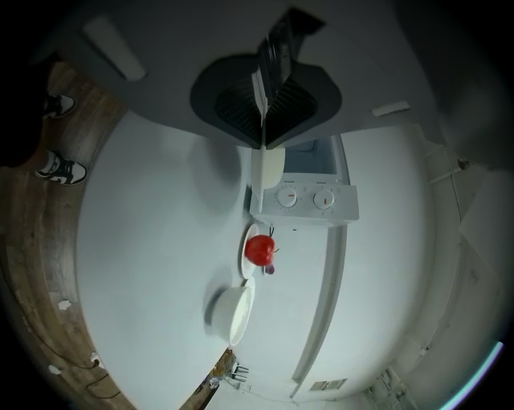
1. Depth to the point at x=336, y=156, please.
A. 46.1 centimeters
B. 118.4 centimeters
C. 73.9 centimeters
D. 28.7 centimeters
D
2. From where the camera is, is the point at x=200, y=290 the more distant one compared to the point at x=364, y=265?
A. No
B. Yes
A
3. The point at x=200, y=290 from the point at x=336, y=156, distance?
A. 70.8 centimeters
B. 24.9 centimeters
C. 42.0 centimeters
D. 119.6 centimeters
C
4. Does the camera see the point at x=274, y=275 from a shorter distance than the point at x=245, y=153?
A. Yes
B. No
B
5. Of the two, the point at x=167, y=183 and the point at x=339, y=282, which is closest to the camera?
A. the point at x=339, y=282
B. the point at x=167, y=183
B
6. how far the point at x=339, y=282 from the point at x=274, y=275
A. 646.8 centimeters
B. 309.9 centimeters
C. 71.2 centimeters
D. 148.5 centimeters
C
